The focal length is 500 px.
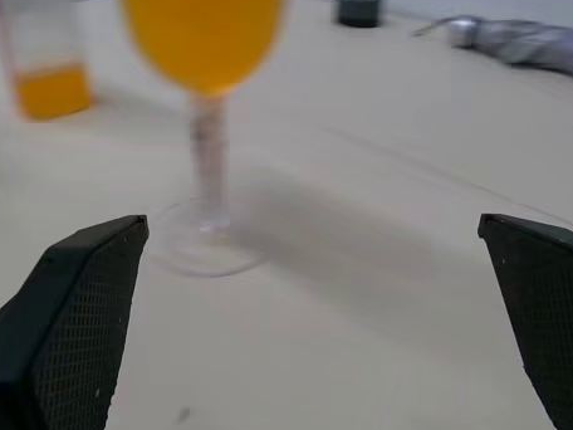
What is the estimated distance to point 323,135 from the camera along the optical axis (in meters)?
0.379

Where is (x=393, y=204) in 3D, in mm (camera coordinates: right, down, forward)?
(63, -6, 300)

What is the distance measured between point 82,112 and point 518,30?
442 mm

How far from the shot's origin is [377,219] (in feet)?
0.940

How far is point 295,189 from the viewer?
0.310 m

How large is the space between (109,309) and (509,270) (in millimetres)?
72

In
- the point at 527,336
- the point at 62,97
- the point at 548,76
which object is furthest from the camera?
the point at 548,76

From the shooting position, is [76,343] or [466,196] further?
[466,196]

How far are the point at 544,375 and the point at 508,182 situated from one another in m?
0.266

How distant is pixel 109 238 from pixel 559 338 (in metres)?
0.074

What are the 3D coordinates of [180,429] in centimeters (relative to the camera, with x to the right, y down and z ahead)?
(-3.7, 7.4, 17.4)

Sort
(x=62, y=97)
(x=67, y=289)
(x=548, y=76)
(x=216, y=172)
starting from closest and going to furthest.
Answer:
(x=67, y=289) → (x=216, y=172) → (x=62, y=97) → (x=548, y=76)

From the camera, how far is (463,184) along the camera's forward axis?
0.323m

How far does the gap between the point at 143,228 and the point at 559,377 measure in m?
0.079

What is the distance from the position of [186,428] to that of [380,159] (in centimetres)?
23.0

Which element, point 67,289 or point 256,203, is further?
point 256,203

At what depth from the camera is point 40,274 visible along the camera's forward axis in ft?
0.230

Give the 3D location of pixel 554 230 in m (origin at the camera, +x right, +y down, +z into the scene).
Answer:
(0.046, 0.003, 0.087)

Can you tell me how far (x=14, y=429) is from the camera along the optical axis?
0.058 m

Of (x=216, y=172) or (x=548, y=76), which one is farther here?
(x=548, y=76)

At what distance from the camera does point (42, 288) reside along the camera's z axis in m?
0.067

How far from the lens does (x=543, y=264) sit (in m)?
0.084

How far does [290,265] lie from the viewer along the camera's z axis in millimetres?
252
